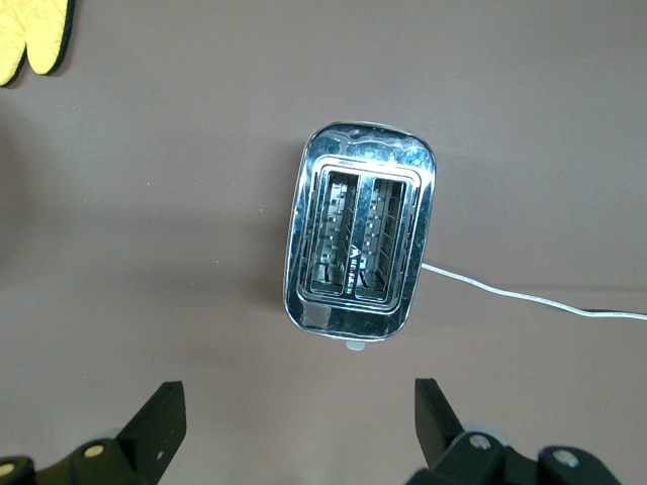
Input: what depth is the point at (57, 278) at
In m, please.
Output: Around 0.629 meters.
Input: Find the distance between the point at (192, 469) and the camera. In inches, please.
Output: Approximately 26.9 inches.
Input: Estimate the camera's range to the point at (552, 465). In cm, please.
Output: That's 9.3 centimeters.
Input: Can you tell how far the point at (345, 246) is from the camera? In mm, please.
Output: Roughly 458 millimeters from the viewpoint.
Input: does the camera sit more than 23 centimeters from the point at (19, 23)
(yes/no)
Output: yes
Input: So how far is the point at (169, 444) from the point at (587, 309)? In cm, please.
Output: Just about 70.2 centimeters.
